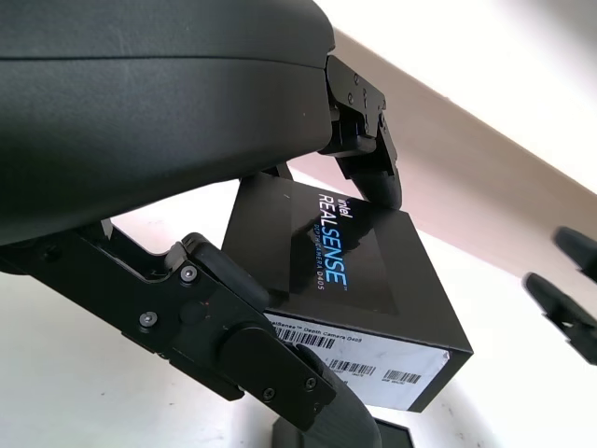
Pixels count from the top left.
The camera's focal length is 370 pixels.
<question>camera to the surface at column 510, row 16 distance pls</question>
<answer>about 45.3 centimeters</answer>
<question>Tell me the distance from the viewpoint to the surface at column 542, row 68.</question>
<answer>about 49.1 centimeters</answer>
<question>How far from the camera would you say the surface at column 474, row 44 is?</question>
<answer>about 46.6 centimeters</answer>
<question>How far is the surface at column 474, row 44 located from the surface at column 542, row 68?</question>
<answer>about 11.0 centimeters</answer>
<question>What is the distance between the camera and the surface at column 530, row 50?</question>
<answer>about 47.7 centimeters</answer>
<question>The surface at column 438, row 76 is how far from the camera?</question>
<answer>about 48.3 centimeters</answer>
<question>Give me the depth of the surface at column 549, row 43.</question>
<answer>about 47.6 centimeters</answer>
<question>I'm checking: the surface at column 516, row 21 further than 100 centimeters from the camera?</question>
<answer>no</answer>
